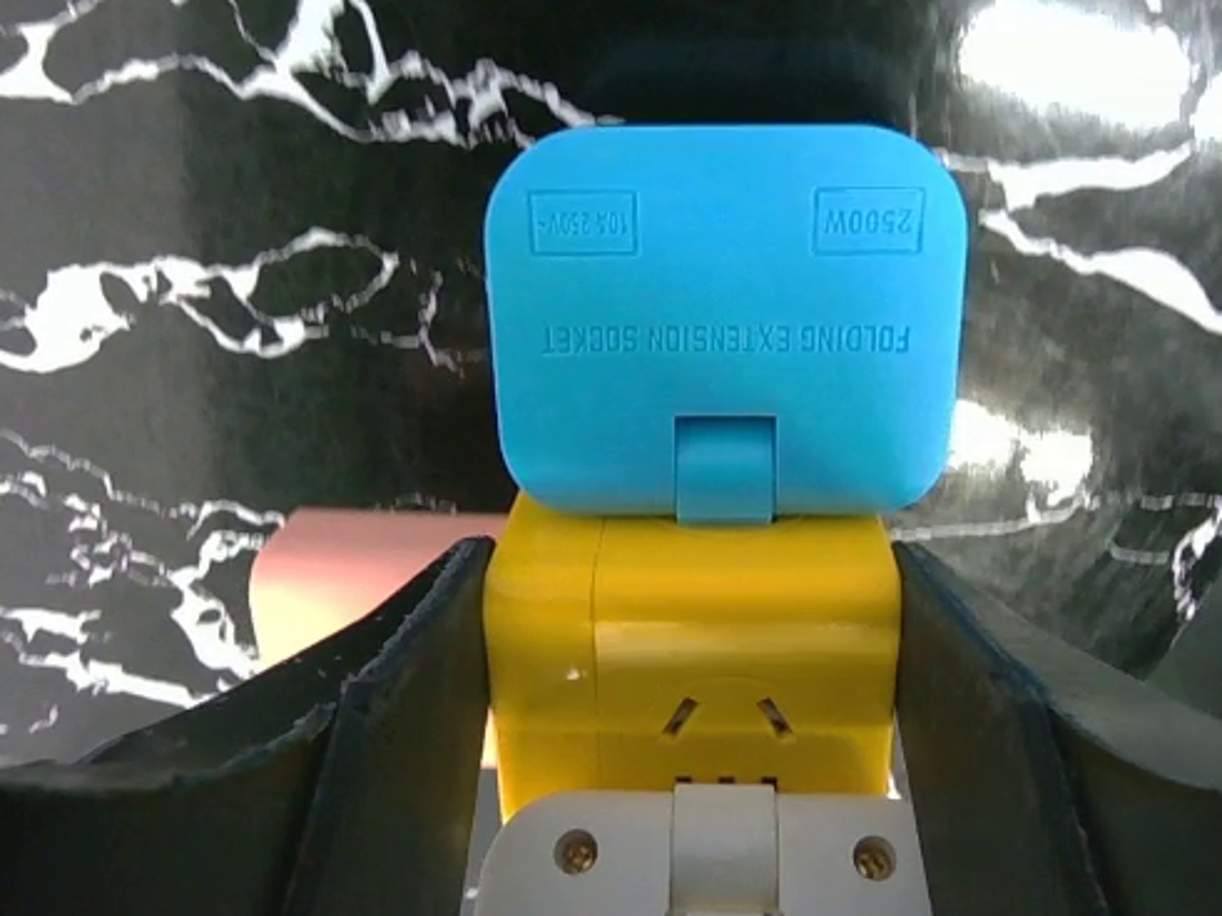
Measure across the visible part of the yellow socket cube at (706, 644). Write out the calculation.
Real size ≈ 5.5 cm
Endpoints: (489, 660), (899, 630)
Size in pixels = √((899 - 489)² + (660 - 630)²) = 411 px
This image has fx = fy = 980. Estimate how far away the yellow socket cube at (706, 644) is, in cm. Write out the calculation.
Distance = focal length × real size / size in pixels = 980 × 5.5 / 411 = 13.1 cm
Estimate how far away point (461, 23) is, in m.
0.153
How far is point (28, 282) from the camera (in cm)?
18.3
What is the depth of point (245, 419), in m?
0.195
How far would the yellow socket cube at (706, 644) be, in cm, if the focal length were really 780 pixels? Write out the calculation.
Distance = focal length × real size / size in pixels = 780 × 5.5 / 411 = 10.4 cm
